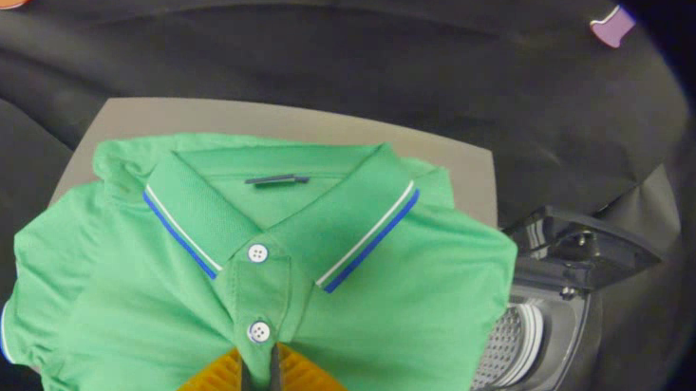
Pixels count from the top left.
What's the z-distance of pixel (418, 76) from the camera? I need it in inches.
23.3 inches

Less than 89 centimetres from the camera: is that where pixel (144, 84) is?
yes

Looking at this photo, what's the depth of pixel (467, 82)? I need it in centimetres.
58.8 centimetres

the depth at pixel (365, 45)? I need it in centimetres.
51.0 centimetres

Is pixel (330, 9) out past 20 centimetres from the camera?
yes

